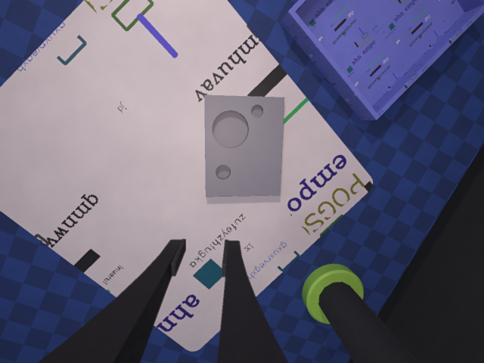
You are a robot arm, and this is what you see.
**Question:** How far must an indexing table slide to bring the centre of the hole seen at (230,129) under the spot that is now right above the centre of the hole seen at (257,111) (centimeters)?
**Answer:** ~4 cm

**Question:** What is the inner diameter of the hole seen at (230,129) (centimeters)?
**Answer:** ~5 cm

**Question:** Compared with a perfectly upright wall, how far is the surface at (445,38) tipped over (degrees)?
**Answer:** ~2 degrees

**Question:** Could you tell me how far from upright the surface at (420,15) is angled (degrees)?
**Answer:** ~90 degrees

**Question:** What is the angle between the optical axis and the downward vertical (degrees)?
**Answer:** ~14 degrees

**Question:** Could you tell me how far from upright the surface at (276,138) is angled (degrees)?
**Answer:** ~90 degrees

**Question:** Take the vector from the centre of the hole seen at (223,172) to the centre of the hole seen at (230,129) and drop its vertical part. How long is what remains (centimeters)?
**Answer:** ~5 cm

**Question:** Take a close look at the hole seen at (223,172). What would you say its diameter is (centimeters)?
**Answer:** ~2 cm

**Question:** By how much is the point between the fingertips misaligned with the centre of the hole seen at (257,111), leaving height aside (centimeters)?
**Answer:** ~10 cm

